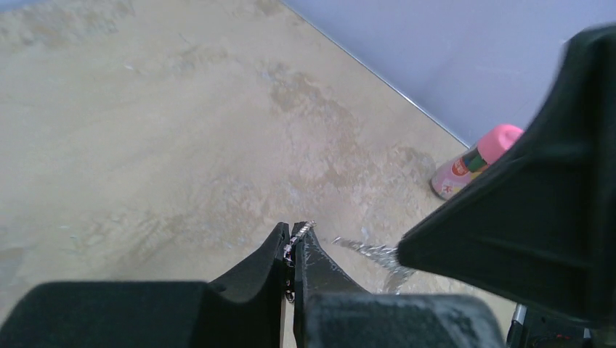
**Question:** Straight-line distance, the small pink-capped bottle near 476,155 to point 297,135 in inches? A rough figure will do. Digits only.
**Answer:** 9

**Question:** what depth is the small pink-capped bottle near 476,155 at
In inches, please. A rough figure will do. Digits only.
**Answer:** 14

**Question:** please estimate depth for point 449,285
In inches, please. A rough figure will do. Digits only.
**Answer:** 15

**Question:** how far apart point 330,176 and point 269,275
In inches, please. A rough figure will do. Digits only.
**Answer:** 12

